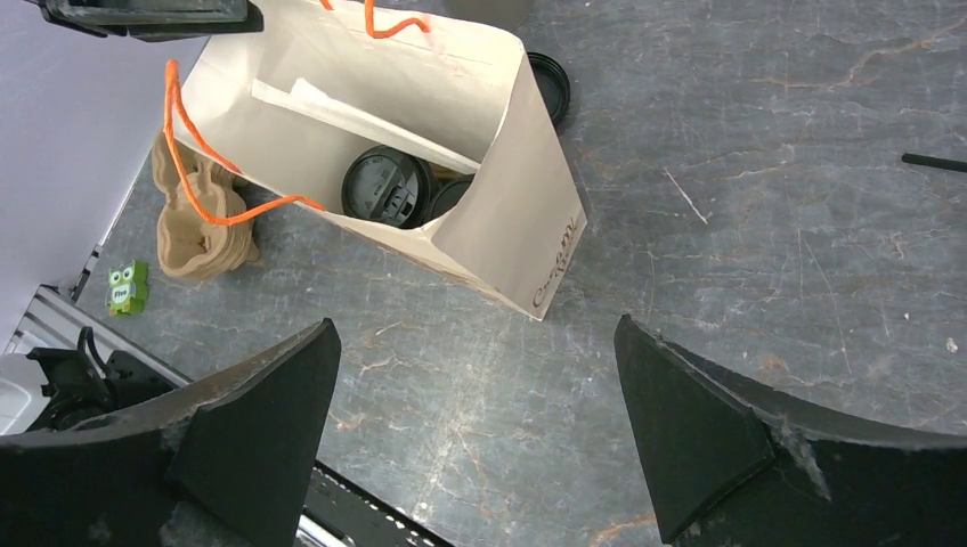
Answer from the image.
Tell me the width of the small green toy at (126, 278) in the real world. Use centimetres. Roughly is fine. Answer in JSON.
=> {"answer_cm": 5}
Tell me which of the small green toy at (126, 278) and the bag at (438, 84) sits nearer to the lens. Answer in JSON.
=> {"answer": "bag"}
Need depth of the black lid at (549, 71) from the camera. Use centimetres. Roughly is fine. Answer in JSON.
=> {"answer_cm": 52}
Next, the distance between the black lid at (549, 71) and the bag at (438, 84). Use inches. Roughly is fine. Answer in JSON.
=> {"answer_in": 9}
